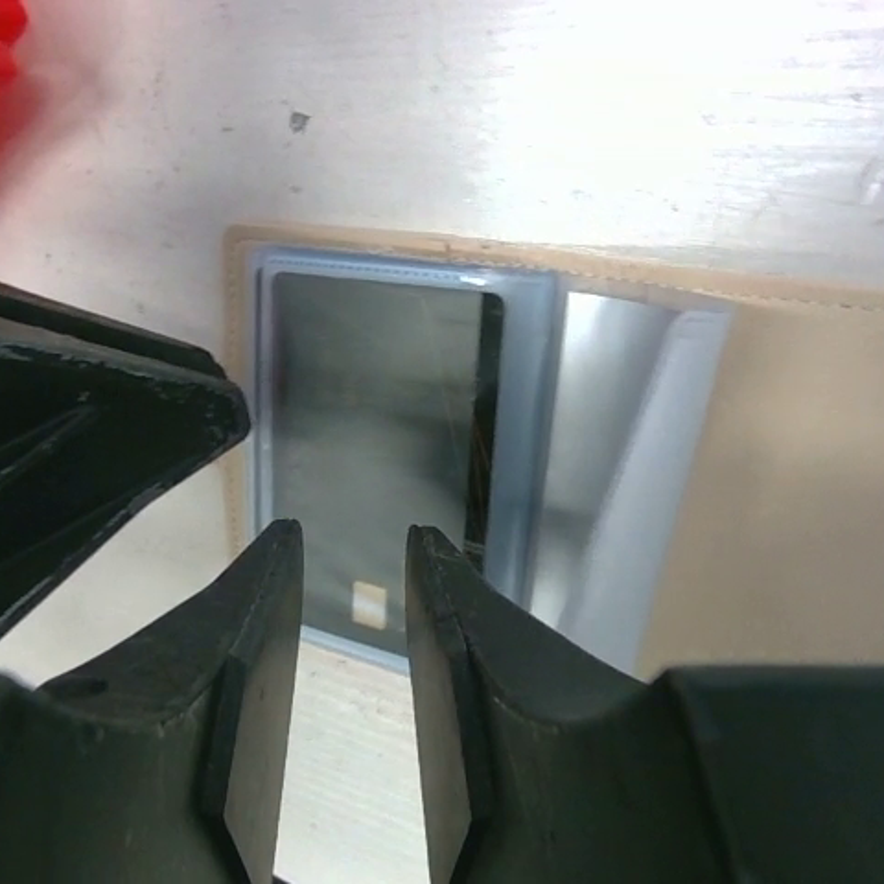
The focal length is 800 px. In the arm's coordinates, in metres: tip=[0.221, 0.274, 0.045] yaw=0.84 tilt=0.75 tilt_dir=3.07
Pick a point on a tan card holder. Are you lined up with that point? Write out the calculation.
Tan card holder: pixel (881, 385)
Going straight down, the gripper lands at: (442, 474)
Offset right in the picture ≈ 0.081 m
Offset up in the picture ≈ 0.031 m
Picture right, in the arm's axes = (cos(yaw), sin(yaw)) = (cos(0.84), sin(0.84)) = (0.667, 0.745)
Picture up, in the arm's axes = (-sin(yaw), cos(yaw)) = (-0.745, 0.667)
Move = offset right × picture right + offset up × picture up = 0.081 × (0.667, 0.745) + 0.031 × (-0.745, 0.667) = (0.031, 0.081) m
Target = tip + move = (0.221, 0.274) + (0.031, 0.081) = (0.252, 0.355) m
Length of the move = √(0.031² + 0.081²) = 0.087 m
Lined up (within 0.02 m)? 0.087 ≥ 0.02, so no
